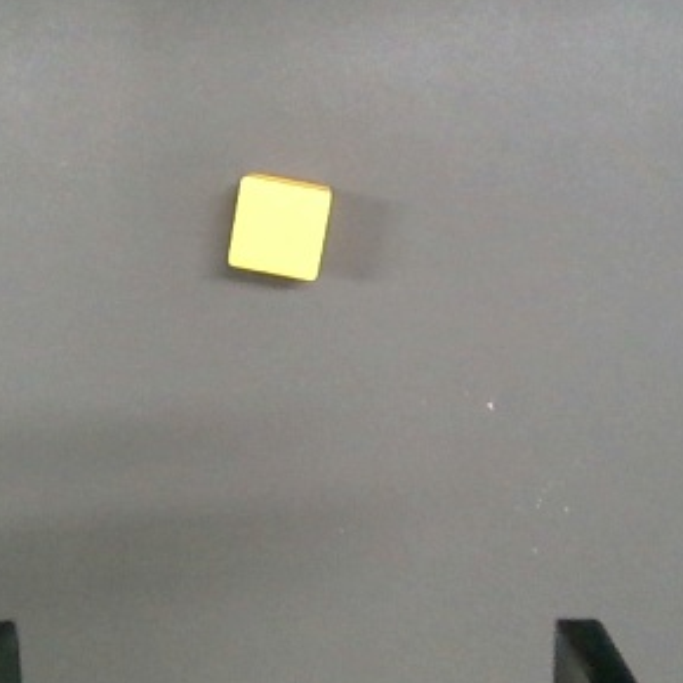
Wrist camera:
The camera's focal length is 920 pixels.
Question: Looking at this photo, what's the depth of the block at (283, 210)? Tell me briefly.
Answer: Along the camera's viewing axis, the block at (283, 210) is 500 millimetres out.

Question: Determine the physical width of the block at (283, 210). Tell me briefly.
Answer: The width of the block at (283, 210) is 50 millimetres.

